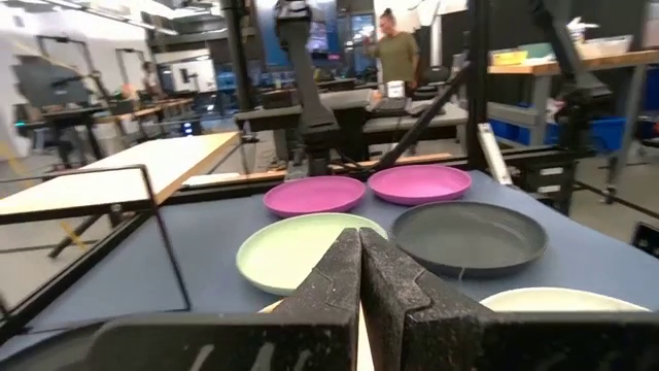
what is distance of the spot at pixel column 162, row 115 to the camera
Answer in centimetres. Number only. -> 411.0
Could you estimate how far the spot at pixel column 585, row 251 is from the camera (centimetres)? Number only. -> 39.7
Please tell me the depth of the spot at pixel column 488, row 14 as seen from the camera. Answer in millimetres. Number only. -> 656
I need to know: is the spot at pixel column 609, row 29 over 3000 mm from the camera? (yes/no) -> No
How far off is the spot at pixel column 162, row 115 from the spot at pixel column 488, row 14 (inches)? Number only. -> 167.5
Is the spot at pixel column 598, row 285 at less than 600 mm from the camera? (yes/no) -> Yes
